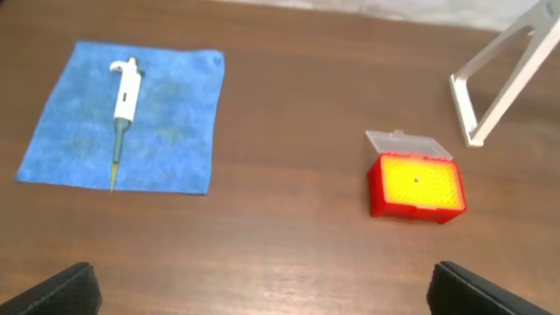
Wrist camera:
**Depth reading at point (351, 104)? Reply in plain English.**
About 0.664 metres.

**camera to the box seen at (416, 186) distance pls
Reply in plain English.**
Around 0.518 metres.

**What's the depth of the pipette seen at (123, 99) in this frame? Reply in plain English.**
Somewhere near 0.573 metres.

**quick q: the cloth seen at (173, 125) under 0.3 metres from the cam? True or false?**
false

**In this image, is point (378, 144) over 0.4 metres away from the camera? True or false?**
true

**how far away is point (191, 85) from the camera in this shot
Reply in plain English.**
Looks like 0.634 metres.

**Which is nearer to the camera, would you say: point (357, 92) or point (119, 199)? Reply in plain English.**
Point (119, 199) is closest.

